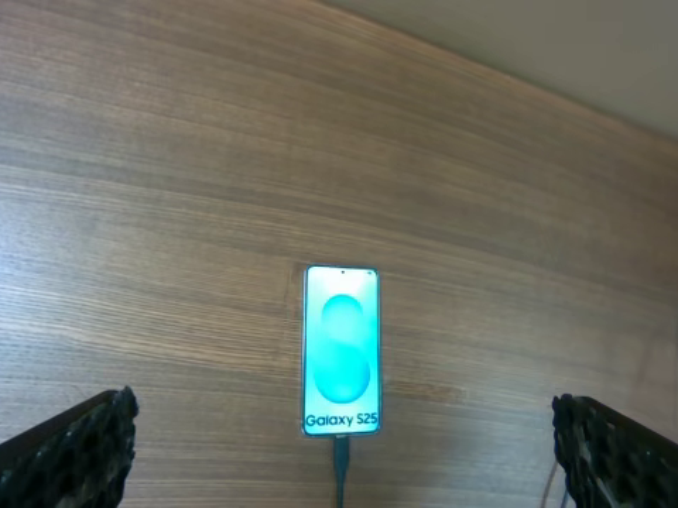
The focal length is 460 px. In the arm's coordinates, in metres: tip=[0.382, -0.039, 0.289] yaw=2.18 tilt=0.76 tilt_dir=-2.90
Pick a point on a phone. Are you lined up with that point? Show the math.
Phone: at (342, 350)
Going straight down, the gripper lands at: (229, 380)
Gap right in the image ≈ 0.095 m
Gap up in the image ≈ 0.026 m
Image right, in the arm's axes = (cos(yaw), sin(yaw)) = (cos(2.18), sin(2.18)) = (-0.572, 0.820)
Image up, in the arm's axes = (-sin(yaw), cos(yaw)) = (-0.820, -0.572)
Move = gap right × image right + gap up × image up = 0.095 × (-0.572, 0.820) + 0.026 × (-0.820, -0.572) = (-0.076, 0.063) m
Goal = tip + move = (0.382, -0.039) + (-0.076, 0.063) = (0.306, 0.024) m
Distance to move = √((-0.076)² + 0.063²) = 0.099 m
Lined up (within 0.02 m)? 0.099 ≥ 0.02, so no
